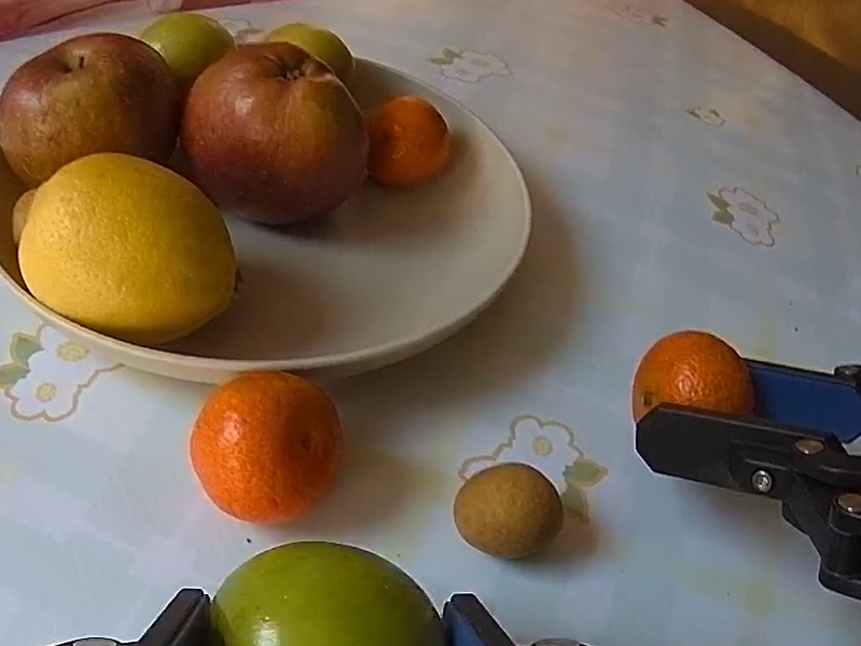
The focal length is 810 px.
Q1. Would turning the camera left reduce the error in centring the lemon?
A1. Yes

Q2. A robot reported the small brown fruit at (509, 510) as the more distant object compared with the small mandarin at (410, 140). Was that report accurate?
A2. No

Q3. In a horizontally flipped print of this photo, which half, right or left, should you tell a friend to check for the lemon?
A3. Right

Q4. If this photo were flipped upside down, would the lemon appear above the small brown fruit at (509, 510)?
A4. No

